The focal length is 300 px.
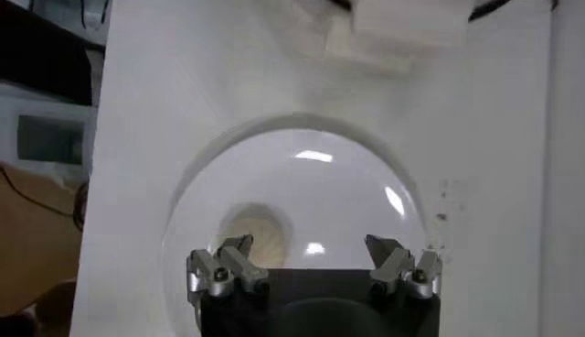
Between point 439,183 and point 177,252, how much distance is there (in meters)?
0.337

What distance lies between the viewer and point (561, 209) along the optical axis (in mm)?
387

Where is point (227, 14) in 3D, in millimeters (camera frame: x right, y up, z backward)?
(-86, 194, -372)

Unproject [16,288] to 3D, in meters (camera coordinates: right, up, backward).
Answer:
(-0.881, -0.375, -0.940)

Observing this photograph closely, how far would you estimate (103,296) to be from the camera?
1.130 ft

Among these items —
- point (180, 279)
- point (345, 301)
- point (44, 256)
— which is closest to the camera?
point (345, 301)

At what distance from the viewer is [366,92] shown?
0.386 m

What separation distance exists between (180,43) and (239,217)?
0.736 ft

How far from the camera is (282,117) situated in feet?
1.228

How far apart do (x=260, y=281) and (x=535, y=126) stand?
0.450m

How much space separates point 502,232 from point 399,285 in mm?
331

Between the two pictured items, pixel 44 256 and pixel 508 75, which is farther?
pixel 44 256

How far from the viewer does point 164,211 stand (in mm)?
355

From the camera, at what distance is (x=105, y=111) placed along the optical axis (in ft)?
1.160

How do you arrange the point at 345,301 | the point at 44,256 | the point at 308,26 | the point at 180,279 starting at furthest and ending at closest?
the point at 44,256 > the point at 308,26 > the point at 180,279 > the point at 345,301

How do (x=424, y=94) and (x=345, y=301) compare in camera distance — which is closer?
(x=345, y=301)

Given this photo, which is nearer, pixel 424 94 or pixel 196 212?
pixel 196 212

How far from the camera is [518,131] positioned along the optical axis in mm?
407

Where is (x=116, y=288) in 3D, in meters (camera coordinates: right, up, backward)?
(-0.209, -0.137, -0.346)

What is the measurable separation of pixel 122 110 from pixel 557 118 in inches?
22.27

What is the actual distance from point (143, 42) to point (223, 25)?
10.0 cm

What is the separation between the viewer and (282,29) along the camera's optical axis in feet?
1.240

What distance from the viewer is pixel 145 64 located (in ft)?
1.183
